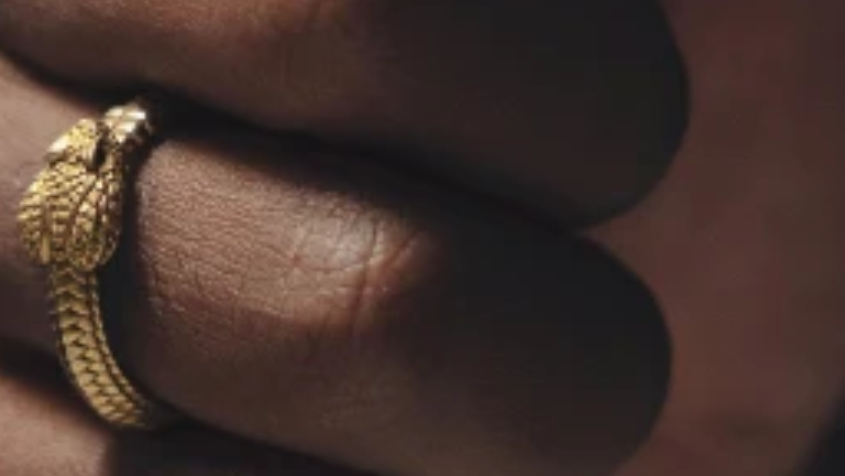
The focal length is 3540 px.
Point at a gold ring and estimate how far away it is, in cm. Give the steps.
Position in the image: (87, 249)
Edge pixels: (84, 117), (103, 421)
Apparent span = sqrt((103 - 84)^2 + (421 - 117)^2) = 305 px
True span ≈ 2.1 cm
Distance from the camera = focal length * true span / apparent span = 3540 * 2.1 / 305 = 24.4 cm
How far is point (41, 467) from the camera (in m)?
0.257
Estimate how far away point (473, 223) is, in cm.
24.2
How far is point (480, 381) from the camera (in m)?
0.240
